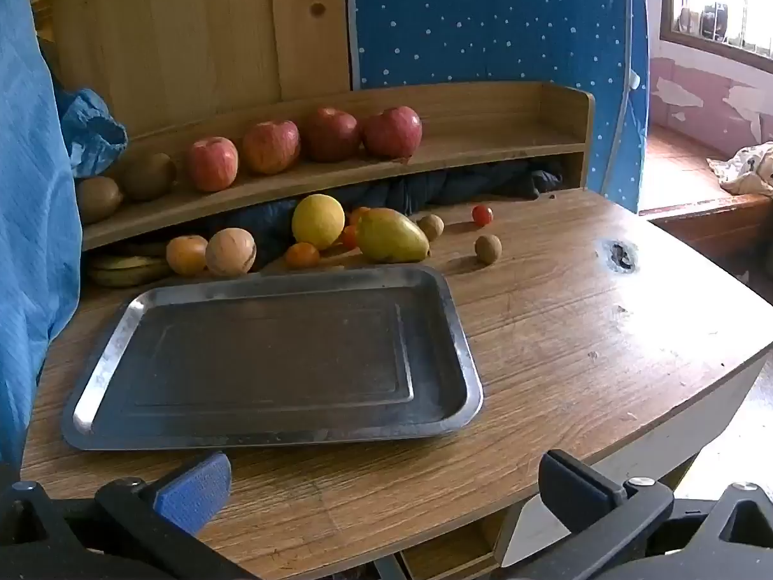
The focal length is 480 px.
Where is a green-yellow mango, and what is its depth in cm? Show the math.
Location: (391, 235)
Endpoints: (354, 235), (426, 235)
Apparent size = 426 - 354 = 72 px
Real size ~ 6.9 cm
Distance from the camera = focal length * real size / apparent size = 480 * 6.9 / 72 = 46.0 cm
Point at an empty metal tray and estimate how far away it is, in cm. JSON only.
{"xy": [125, 333], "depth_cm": 39.0}
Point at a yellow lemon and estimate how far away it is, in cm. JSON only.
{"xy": [319, 221], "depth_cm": 47.2}
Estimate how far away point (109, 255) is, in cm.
46.2
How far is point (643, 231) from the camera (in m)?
0.52
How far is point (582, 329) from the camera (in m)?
0.38
